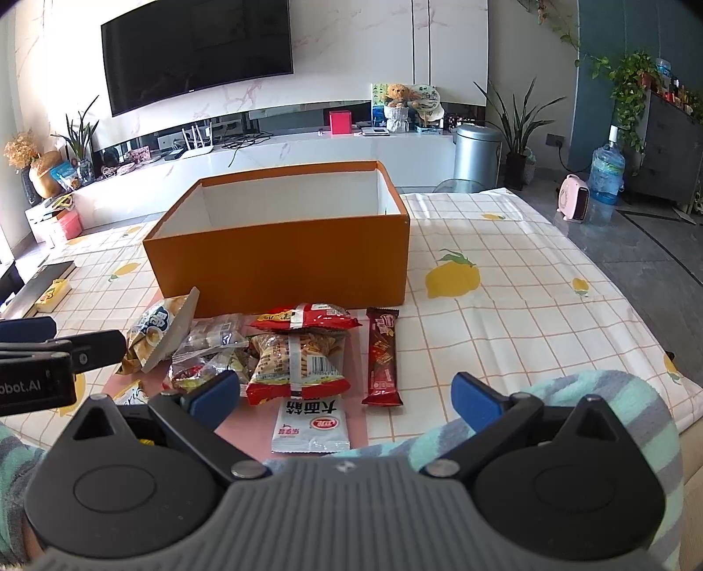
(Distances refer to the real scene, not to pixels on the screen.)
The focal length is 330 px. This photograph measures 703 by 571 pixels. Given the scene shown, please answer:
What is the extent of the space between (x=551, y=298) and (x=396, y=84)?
172.3 cm

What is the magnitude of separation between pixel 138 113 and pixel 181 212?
1.905m

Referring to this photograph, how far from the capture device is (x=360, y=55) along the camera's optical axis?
150.6 cm

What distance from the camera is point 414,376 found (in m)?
0.301

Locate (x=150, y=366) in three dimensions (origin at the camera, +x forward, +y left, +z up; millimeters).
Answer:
(275, 193, -69)

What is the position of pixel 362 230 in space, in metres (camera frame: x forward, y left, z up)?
(0.318, -0.014, 0.064)

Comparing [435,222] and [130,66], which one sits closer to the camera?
[435,222]

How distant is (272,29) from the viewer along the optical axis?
128.8cm

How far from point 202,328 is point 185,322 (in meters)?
0.025

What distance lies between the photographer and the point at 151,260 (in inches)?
12.59

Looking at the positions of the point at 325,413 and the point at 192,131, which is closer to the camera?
the point at 325,413

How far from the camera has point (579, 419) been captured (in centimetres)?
6.5

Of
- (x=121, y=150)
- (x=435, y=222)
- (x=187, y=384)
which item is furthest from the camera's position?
(x=121, y=150)

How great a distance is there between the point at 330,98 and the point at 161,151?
3.705ft

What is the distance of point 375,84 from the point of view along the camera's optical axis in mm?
1623

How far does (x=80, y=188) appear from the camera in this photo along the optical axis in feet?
5.120

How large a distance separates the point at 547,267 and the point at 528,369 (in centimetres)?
22.1

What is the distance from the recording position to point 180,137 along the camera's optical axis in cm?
168.5

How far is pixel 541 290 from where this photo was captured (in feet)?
1.286

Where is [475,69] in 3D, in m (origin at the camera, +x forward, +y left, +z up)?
(1.554, -0.777, 1.386)

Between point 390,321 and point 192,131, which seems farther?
point 192,131

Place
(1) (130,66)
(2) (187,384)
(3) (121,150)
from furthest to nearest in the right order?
(3) (121,150) → (1) (130,66) → (2) (187,384)

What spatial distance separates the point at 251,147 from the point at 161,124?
0.708 m
